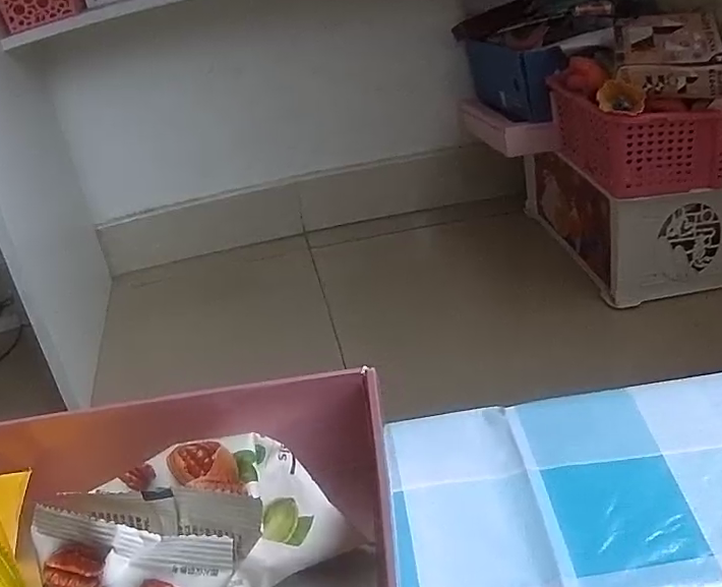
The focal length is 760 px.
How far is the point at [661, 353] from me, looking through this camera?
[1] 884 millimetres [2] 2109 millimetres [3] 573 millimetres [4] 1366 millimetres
1
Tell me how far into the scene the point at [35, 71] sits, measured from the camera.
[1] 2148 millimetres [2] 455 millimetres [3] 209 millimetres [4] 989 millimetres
4
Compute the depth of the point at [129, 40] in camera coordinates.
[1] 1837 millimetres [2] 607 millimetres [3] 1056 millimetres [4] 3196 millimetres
3
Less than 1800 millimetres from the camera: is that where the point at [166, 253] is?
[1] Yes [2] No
1
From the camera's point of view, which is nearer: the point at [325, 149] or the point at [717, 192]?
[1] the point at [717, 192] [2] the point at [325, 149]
1
